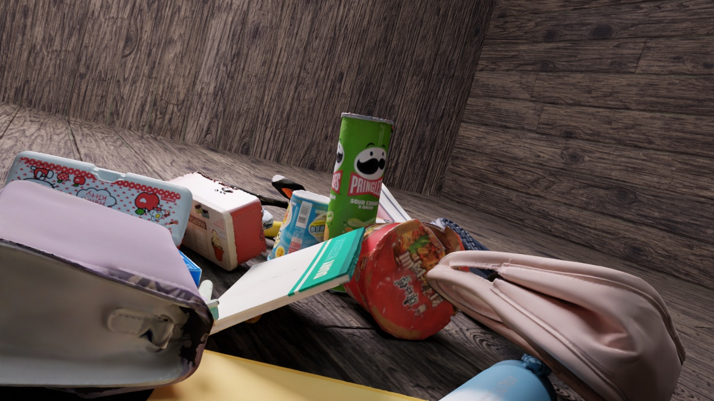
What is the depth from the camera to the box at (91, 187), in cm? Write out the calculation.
Edge pixels: (15, 156), (188, 220)
True size across the view: about 22.5 cm
Size in the image = sqrt((188 - 15)^2 + (220 - 156)^2) = 184 px
Focal length: about 510 px
Distance = focal length * true size / size in the image = 510 * 22.5 / 184 = 62.4 cm
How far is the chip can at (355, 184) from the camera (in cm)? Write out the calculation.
Edge pixels: (355, 114), (336, 237)
True size across the view: about 16.9 cm
Size in the image = sqrt((355 - 336)^2 + (237 - 114)^2) = 124 px
Distance = focal length * true size / size in the image = 510 * 16.9 / 124 = 69.5 cm
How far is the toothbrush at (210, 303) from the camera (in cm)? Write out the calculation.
Edge pixels: (203, 280), (218, 319)
True size across the view: about 3.8 cm
Size in the image = sqrt((218 - 203)^2 + (319 - 280)^2) = 42 px
Distance = focal length * true size / size in the image = 510 * 3.8 / 42 = 46.1 cm
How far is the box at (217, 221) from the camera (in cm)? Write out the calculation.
Edge pixels: (218, 181), (218, 265)
True size across the view: about 11.6 cm
Size in the image = 265 - 181 = 84 px
Distance = focal length * true size / size in the image = 510 * 11.6 / 84 = 70.4 cm
